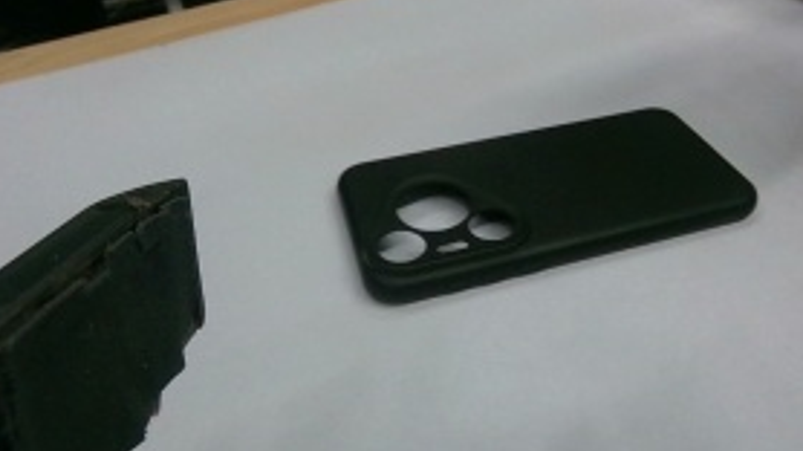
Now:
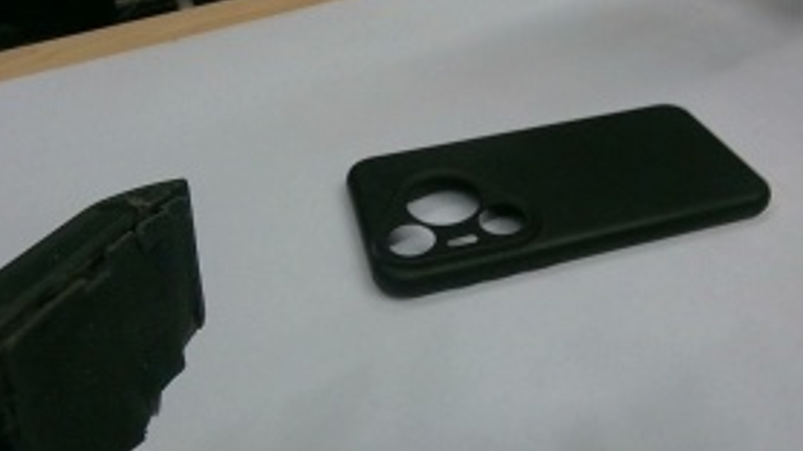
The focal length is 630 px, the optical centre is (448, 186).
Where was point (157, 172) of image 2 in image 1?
[153, 174]
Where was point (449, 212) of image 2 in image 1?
[439, 218]
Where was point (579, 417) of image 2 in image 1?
[569, 423]
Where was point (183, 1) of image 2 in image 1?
[172, 2]
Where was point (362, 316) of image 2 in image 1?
[354, 322]
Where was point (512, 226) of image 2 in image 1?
[502, 232]
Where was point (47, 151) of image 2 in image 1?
[35, 158]
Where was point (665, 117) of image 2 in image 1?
[654, 120]
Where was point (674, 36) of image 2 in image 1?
[662, 39]
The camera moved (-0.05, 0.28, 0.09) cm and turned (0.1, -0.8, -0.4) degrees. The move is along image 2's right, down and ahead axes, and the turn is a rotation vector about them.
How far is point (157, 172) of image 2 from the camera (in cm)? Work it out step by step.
In image 1: (153, 174)
Lens distortion: small
Without the rotation = (153, 174) rotated by (-0.1, 0.8, 0.4) degrees = (164, 173)
Parallax in x = 164 − 157 = 7 px, too small to triangulate
Depth by eye ≈ 28.4 cm
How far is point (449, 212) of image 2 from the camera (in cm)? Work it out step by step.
In image 1: (439, 218)
Lens distortion: small
Without the rotation = (439, 218) rotated by (-0.1, 0.8, 0.4) degrees = (448, 219)
Parallax in y = 219 − 212 = 7 px, too small to triangulate
Depth by eye ≈ 24.9 cm
